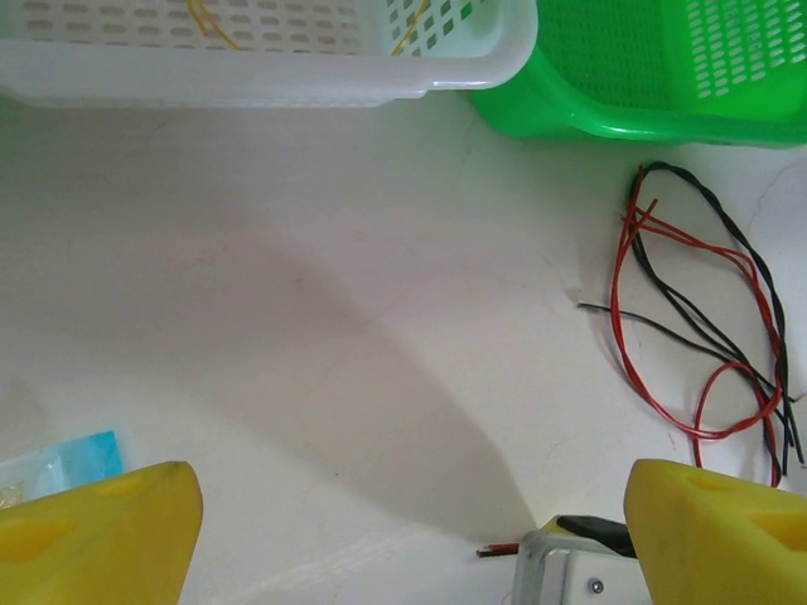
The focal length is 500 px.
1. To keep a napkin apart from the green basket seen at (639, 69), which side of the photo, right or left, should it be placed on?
Left
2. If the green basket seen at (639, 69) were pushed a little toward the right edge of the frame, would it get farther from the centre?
Yes
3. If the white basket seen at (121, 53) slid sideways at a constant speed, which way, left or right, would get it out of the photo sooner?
Left
